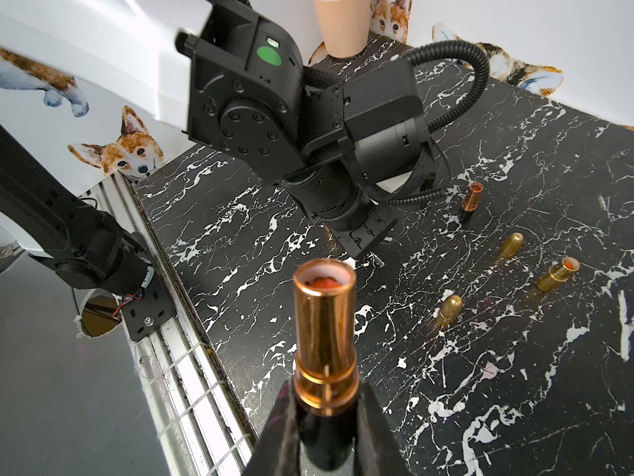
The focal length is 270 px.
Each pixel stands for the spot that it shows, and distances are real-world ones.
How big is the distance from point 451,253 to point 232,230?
1.194 ft

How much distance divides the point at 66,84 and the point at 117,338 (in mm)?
455

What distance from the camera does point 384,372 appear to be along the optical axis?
32.4 centimetres

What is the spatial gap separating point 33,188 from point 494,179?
597 millimetres

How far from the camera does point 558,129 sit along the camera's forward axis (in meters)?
0.437

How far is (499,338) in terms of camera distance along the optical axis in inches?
12.32

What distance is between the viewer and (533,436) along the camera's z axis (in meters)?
0.264

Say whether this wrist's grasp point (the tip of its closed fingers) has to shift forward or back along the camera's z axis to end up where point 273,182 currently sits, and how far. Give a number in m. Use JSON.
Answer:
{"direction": "forward", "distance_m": 0.100}

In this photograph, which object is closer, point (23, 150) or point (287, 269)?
point (23, 150)

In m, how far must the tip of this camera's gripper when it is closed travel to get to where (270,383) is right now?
0.290

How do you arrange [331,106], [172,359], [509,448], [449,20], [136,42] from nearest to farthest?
[136,42], [331,106], [509,448], [172,359], [449,20]

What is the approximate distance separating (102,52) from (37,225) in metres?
0.268

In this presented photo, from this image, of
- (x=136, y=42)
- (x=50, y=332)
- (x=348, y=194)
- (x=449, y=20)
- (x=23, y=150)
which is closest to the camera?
(x=136, y=42)

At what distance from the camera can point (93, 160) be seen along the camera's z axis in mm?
622

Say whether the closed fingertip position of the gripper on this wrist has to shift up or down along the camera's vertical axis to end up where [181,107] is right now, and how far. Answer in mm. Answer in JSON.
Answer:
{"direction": "up", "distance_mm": 118}

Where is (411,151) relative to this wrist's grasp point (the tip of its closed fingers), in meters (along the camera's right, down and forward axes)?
(0.061, -0.108, 0.088)

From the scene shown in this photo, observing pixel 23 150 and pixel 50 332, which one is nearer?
pixel 23 150

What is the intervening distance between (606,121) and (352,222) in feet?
1.644

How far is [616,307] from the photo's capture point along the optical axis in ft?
0.982

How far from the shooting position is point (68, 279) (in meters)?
0.368

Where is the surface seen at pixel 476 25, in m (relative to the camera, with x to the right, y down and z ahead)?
(0.332, -0.411, 0.541)

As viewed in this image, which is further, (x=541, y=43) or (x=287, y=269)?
(x=541, y=43)

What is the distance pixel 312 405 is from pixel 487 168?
481 mm

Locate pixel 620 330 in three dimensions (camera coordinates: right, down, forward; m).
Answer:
(0.350, 0.099, 0.288)

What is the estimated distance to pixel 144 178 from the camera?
618 millimetres

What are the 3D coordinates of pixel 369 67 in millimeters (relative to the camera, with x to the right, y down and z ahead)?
(127, -381, 637)

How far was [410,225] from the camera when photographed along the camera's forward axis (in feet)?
1.351
